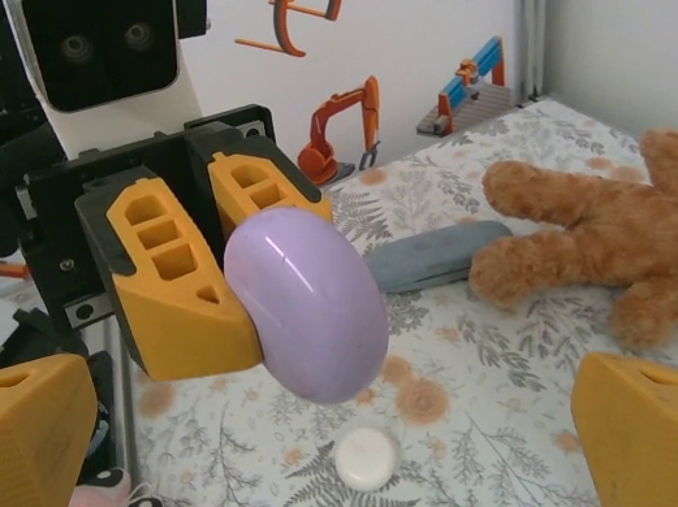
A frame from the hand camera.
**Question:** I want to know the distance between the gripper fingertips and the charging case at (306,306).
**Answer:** 0.018 m

